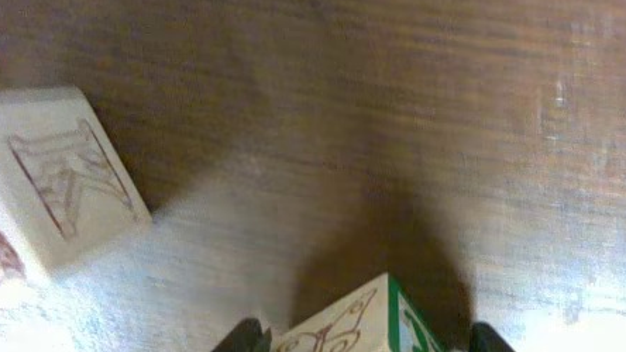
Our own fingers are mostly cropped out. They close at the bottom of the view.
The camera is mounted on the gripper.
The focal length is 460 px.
Query: is the pale-lettered block seen at (23, 187) more right than the gripper fingers
Answer yes or no.
Result: no
Query: to point at the butterfly block seen at (341, 341) how must the gripper move in left right and up down
A rough figure will do. Reply in plain English.
Result: 4 millimetres left and 10 millimetres up to line up with the butterfly block seen at (341, 341).
